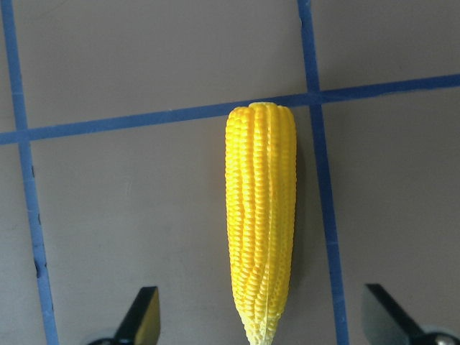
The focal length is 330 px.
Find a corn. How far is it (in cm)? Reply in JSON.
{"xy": [261, 145], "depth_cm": 22.6}
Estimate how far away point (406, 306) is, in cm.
26.8
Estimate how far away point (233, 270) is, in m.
0.238
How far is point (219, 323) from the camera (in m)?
0.274
